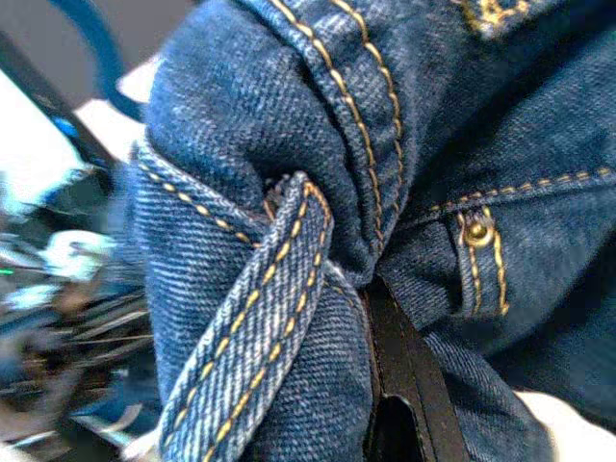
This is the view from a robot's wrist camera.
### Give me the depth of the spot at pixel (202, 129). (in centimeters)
6.2

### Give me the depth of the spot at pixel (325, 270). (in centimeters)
7.0

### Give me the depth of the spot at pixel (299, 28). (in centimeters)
6.5

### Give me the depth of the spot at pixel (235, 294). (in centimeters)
6.1

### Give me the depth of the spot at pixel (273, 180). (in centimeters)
6.7

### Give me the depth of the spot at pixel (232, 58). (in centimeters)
6.7

